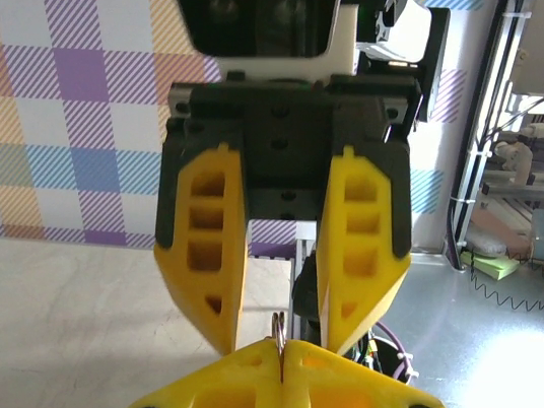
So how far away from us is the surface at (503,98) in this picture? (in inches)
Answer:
25.3
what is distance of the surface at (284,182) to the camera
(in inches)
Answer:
6.6
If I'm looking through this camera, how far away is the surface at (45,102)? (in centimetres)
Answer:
73.3
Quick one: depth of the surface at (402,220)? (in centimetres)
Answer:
12.6
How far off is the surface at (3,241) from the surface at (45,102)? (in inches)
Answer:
10.7
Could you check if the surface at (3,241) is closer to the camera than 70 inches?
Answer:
yes
